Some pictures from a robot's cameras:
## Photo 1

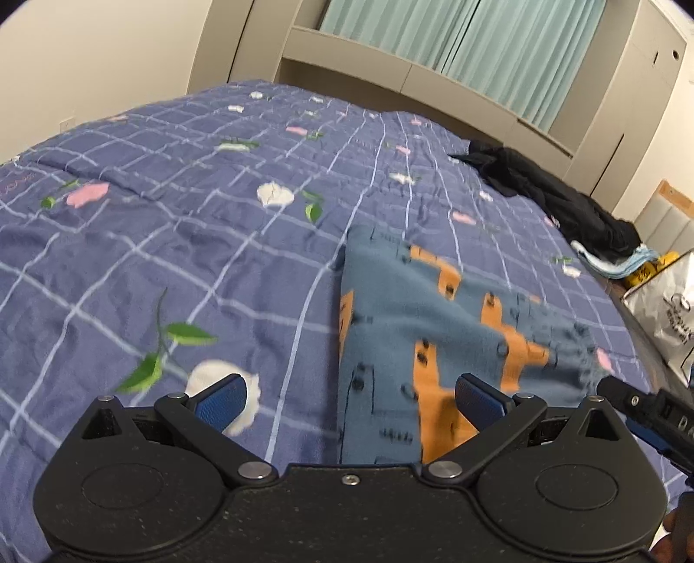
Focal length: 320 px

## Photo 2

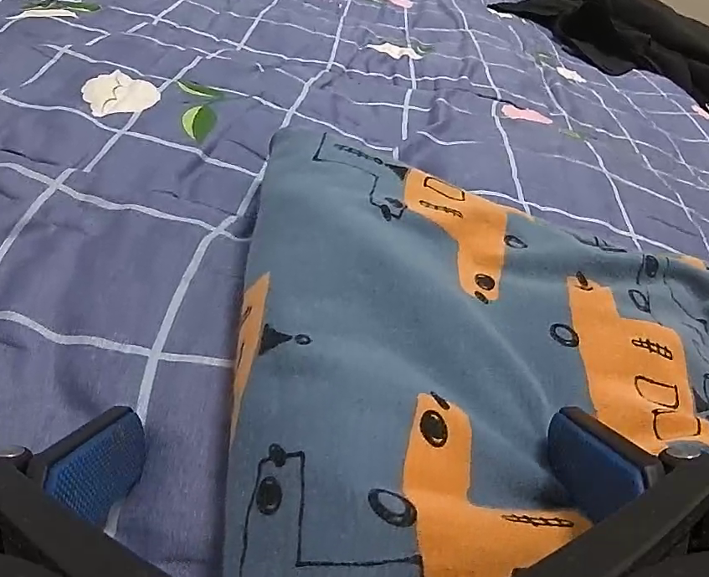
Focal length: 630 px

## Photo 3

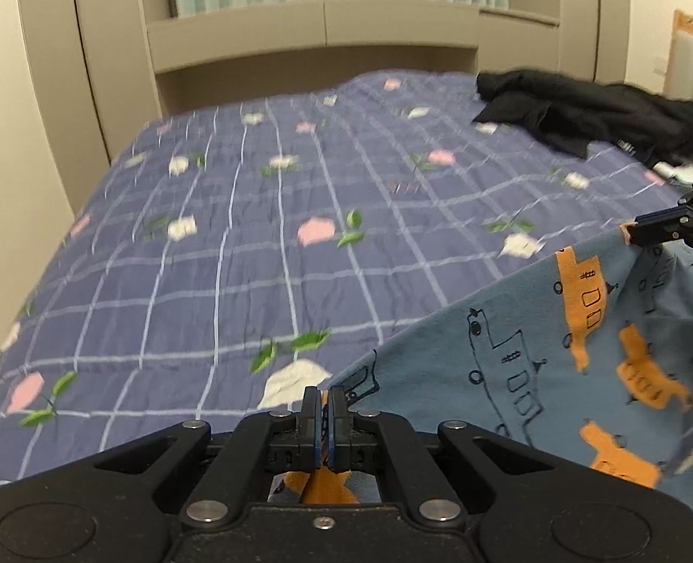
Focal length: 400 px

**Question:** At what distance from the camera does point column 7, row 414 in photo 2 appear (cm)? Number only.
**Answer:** 14.2

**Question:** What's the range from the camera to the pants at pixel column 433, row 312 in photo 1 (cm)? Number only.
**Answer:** 19.6

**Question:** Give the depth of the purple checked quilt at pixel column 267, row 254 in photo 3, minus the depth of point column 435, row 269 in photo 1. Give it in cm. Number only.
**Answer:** 17.1

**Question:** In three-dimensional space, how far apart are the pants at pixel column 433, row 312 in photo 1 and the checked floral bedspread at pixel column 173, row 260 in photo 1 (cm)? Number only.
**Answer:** 18.2

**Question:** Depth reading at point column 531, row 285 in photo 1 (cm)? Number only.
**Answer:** 36.6

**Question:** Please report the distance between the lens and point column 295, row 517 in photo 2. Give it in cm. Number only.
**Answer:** 11.6

